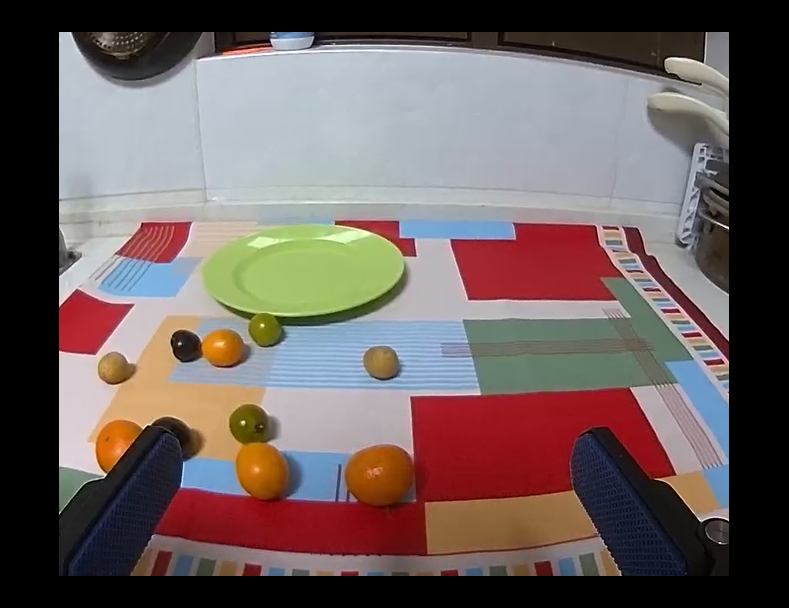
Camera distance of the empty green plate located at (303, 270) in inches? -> 20.4
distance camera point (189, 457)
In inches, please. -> 11.3
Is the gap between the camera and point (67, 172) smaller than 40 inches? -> Yes.
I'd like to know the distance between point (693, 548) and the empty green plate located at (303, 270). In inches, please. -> 19.2
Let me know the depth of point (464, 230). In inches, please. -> 24.2
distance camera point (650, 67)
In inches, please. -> 23.0
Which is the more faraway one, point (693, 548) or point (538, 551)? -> point (538, 551)
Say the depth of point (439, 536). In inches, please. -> 9.7
